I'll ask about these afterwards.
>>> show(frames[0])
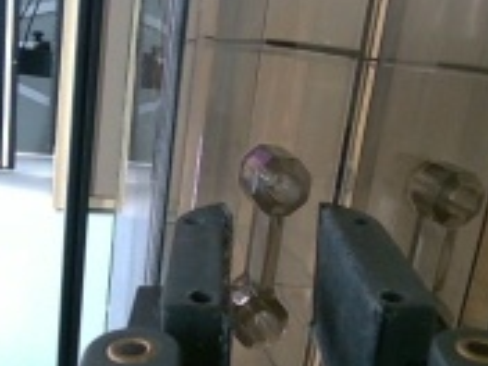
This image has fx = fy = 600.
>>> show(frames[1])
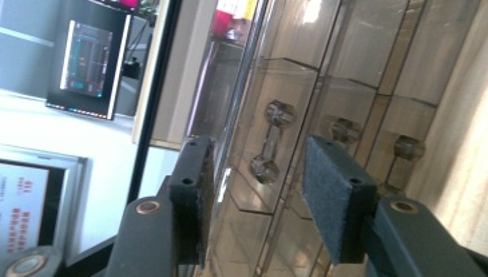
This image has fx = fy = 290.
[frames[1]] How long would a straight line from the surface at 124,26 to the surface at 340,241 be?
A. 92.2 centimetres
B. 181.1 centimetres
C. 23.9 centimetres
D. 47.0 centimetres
B
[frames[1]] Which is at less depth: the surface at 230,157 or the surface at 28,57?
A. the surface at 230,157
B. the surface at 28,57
A
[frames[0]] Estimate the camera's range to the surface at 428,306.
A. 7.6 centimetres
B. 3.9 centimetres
A
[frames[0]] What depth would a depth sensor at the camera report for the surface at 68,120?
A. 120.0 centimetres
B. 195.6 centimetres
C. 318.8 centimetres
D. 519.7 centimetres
A
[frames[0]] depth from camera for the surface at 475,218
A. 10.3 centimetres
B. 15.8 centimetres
A
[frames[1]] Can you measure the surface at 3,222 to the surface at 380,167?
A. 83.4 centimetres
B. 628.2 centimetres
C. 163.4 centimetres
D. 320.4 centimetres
C
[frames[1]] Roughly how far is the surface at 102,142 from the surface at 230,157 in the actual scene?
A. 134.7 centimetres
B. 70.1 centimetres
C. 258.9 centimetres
A
